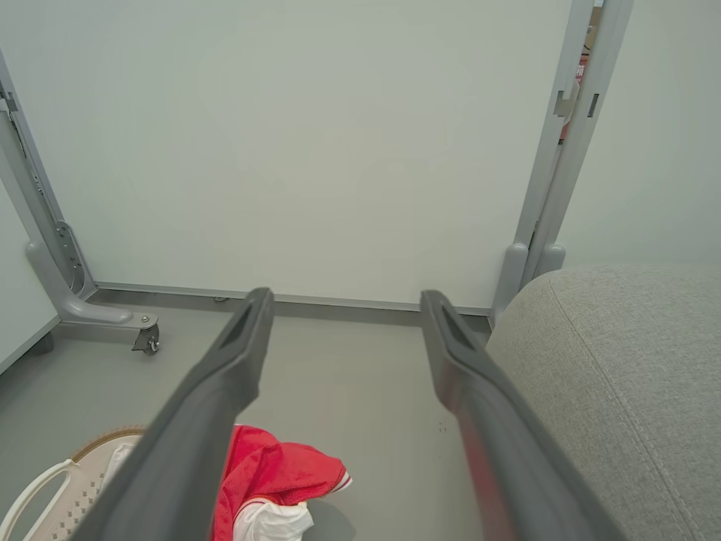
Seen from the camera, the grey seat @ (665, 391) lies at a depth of 29.1 centimeters.
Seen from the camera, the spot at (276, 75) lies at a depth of 60.2 centimeters.
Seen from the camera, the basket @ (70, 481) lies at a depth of 40.1 centimeters.
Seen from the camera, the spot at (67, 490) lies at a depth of 40.0 centimeters.
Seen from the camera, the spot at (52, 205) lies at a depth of 74.1 centimeters.
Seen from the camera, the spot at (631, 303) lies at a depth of 37.7 centimeters.
